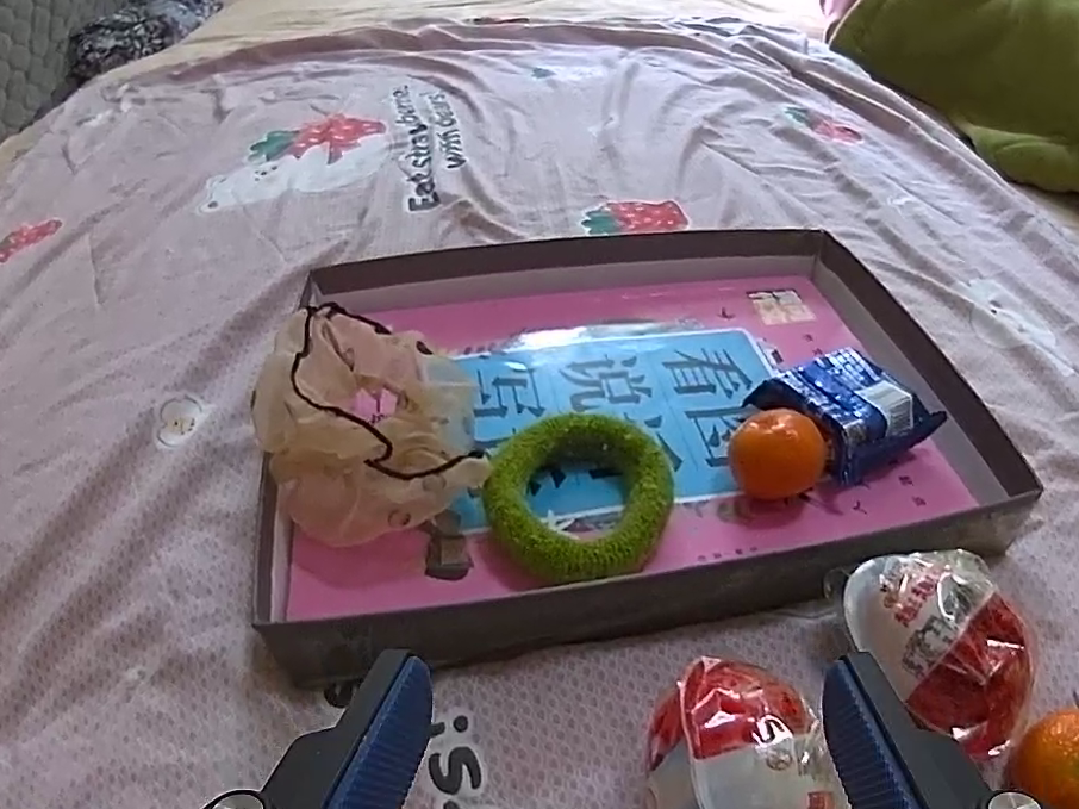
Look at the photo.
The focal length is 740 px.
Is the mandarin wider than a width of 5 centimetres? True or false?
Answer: False
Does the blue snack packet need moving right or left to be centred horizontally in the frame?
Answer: Left
